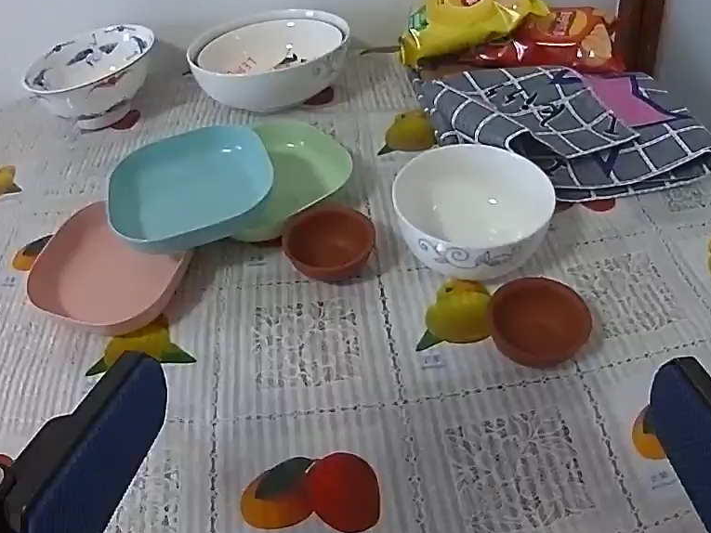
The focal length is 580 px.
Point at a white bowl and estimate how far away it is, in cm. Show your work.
Location: (472, 210)
Edge pixels: (396, 212), (553, 212)
Size in the image = 553 - 396 = 157 px
Actual size ~ 12.0 cm
Depth = focal length * actual size / size in the image = 580 * 12.0 / 157 = 44.3 cm
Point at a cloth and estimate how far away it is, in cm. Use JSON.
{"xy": [607, 135], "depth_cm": 54.5}
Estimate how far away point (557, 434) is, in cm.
33.4
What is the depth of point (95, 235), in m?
0.470
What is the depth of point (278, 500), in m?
0.303
